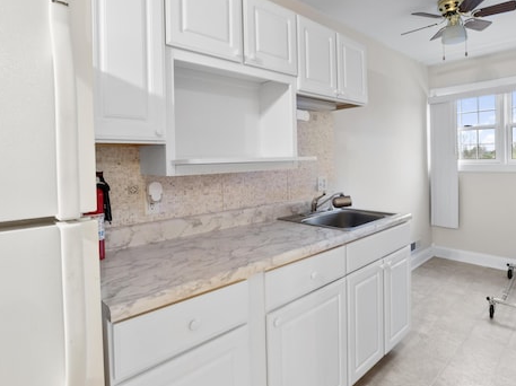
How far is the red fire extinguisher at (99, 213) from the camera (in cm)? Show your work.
Endpoints: (96, 171), (103, 259)
Actual size ≈ 39.7 cm
Size in the image = sqrt((103 - 96)^2 + (259 - 171)^2) = 88 px
Focal length ≈ 330 px
Depth = focal length * actual size / size in the image = 330 * 39.7 / 88 = 148.9 cm
